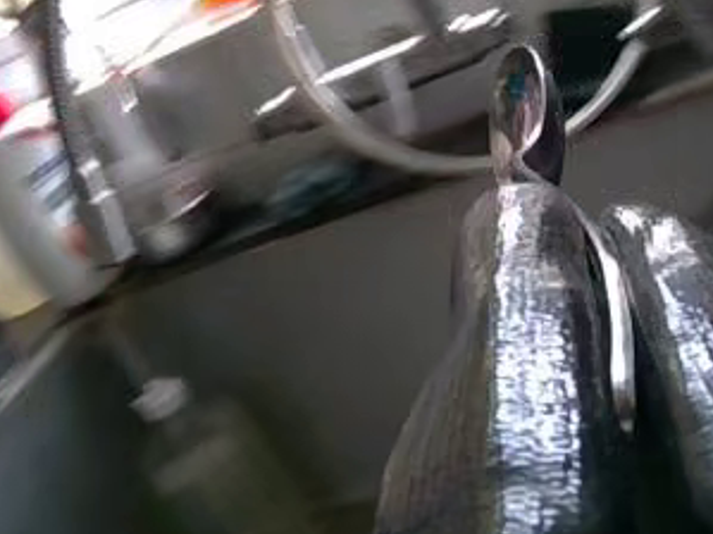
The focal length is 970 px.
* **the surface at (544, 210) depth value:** 86 mm
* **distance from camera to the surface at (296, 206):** 665 mm
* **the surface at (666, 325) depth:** 70 mm
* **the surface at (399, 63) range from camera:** 592 mm
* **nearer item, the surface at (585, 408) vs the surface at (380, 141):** the surface at (585, 408)
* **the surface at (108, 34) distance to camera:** 731 mm
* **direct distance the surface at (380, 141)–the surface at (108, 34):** 254 mm
